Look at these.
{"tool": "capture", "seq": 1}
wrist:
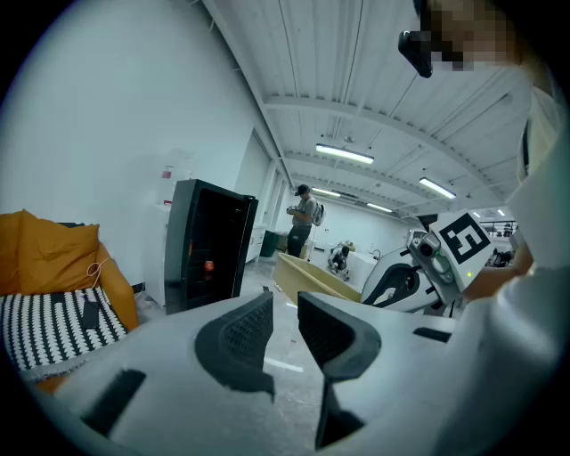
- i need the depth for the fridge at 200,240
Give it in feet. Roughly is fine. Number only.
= 3
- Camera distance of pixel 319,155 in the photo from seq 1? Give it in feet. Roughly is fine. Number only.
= 11
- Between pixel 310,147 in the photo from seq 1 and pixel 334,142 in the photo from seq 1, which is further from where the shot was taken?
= pixel 310,147 in the photo from seq 1
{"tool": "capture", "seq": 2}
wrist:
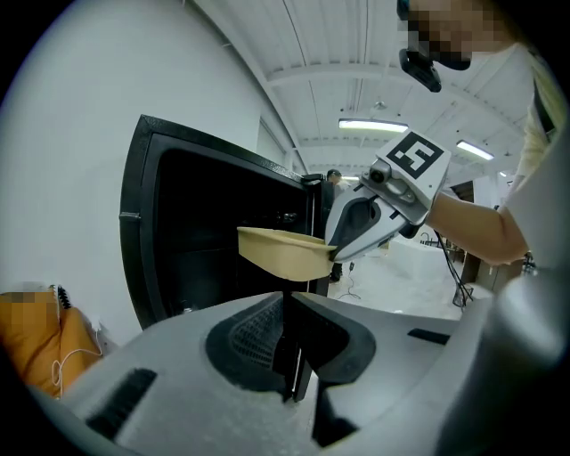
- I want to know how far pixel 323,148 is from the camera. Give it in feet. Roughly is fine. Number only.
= 10
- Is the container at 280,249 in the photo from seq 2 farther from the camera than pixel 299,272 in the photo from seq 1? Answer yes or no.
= No
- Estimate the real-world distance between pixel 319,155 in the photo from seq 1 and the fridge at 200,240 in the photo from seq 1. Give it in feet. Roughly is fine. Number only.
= 12
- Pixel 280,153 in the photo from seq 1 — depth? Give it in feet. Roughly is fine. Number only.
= 11
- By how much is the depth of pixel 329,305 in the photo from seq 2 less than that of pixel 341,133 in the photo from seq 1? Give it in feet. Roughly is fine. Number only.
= 7
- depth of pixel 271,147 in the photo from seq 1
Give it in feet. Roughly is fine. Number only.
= 10
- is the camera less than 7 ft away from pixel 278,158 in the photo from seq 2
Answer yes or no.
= No
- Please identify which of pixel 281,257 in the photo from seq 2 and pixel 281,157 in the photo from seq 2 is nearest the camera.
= pixel 281,257 in the photo from seq 2
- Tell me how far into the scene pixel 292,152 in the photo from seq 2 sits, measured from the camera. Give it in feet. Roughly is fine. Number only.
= 11
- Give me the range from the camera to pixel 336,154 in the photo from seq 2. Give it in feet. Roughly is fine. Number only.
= 11
